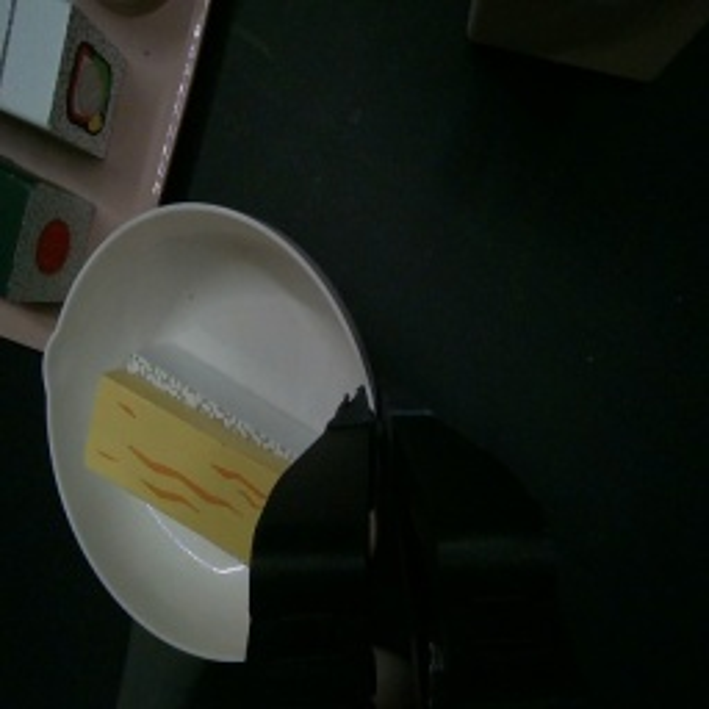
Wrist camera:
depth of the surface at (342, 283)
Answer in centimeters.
18.7 centimeters.

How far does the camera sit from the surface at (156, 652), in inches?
8.1 inches.

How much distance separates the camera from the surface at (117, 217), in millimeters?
194 millimeters.

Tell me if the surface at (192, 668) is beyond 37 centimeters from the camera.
No.

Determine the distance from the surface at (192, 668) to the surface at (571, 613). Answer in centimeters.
17.1 centimeters.

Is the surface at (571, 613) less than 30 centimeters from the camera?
Yes.

